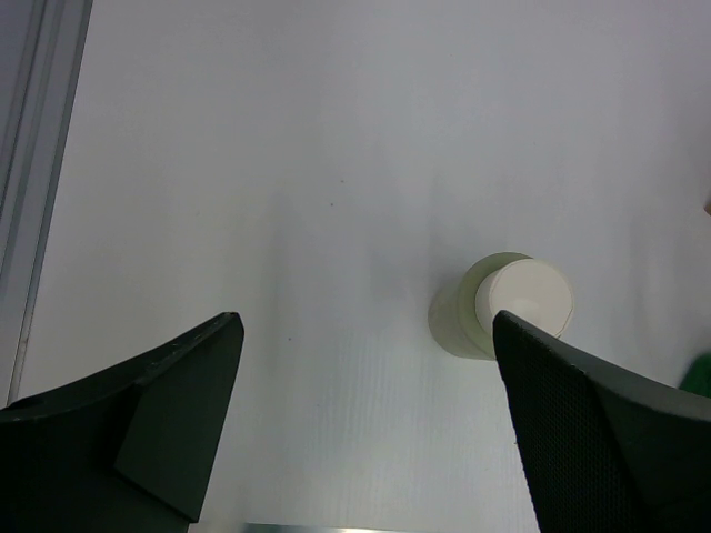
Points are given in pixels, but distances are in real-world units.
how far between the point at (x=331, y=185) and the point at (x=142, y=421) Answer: 34.2 cm
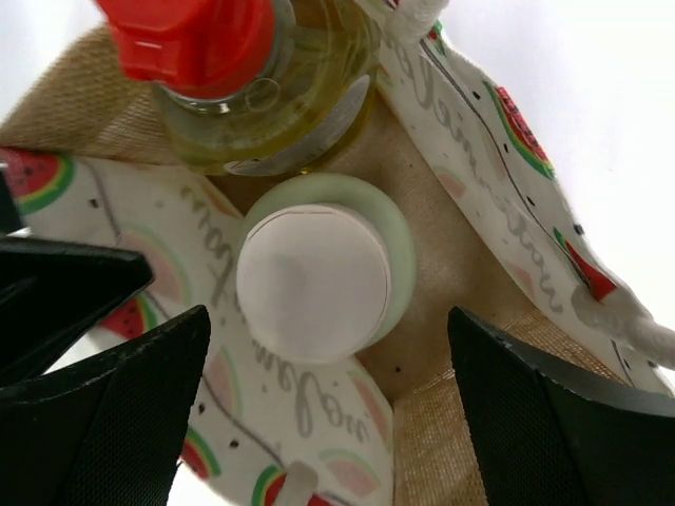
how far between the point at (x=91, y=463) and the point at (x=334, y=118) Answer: 14.6 cm
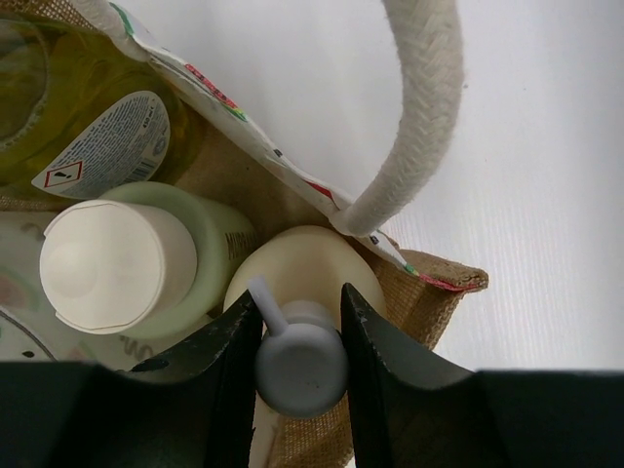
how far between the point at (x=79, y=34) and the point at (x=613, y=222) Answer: 35.3 cm
